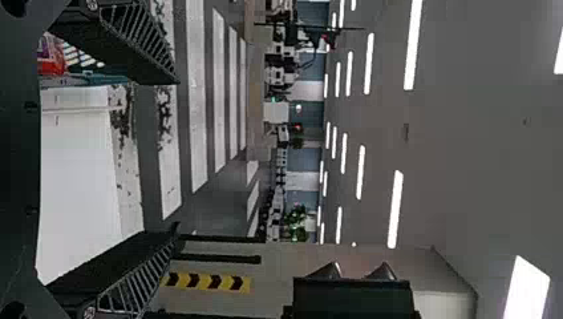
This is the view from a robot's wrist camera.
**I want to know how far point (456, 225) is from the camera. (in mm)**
Seen from the camera, point (456, 225) lies at a depth of 2719 mm.

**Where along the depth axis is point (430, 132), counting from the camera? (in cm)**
The distance between the lens and point (430, 132) is 329 cm.

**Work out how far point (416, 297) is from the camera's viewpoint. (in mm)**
Point (416, 297) has a depth from the camera of 2364 mm.

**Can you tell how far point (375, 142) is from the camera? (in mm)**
The range from the camera to point (375, 142) is 5552 mm.

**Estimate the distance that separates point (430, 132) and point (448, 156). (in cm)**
As the crow flies, point (430, 132) to point (448, 156) is 47 cm.

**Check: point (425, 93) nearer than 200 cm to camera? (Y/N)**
N

